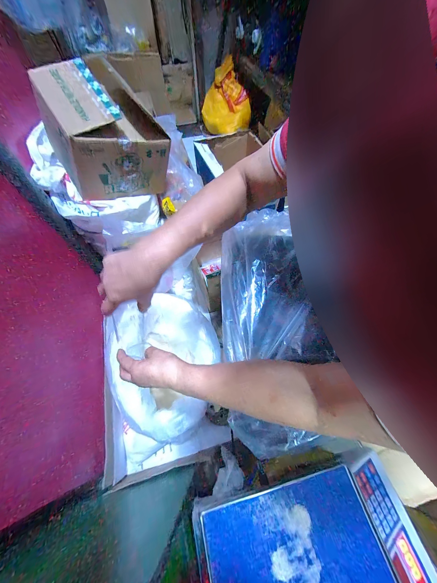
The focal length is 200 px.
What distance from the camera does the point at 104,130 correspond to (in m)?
0.43

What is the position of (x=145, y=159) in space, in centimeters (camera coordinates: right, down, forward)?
(-19.5, -35.0, 53.0)

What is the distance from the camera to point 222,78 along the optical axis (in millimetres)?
1373

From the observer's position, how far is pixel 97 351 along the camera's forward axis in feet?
2.19

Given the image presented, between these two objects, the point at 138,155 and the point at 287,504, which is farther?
the point at 138,155

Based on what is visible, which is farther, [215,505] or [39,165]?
[39,165]

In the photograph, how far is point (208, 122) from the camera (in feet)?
4.85

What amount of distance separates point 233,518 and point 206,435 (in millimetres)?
419

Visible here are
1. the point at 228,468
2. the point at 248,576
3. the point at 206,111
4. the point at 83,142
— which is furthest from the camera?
the point at 206,111

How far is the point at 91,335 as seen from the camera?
66.3cm

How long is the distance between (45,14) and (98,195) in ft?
0.97

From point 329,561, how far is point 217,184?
0.54 m

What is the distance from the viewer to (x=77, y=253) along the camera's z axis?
0.61 meters

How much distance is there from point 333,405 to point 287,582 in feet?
0.77

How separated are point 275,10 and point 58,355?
5.217 feet

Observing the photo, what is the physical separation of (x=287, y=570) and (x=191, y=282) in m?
0.76

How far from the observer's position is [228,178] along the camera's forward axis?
308 millimetres

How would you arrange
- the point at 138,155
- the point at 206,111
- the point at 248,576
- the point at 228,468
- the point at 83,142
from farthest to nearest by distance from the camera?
the point at 206,111 → the point at 138,155 → the point at 83,142 → the point at 228,468 → the point at 248,576

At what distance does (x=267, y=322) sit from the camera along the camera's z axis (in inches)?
15.09

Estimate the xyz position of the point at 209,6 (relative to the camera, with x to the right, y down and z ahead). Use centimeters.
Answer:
(-4.6, -140.4, 98.4)

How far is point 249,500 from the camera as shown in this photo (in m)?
0.28

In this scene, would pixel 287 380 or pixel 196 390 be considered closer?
pixel 287 380

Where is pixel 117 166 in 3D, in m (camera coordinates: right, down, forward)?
(-0.257, -0.317, 0.507)
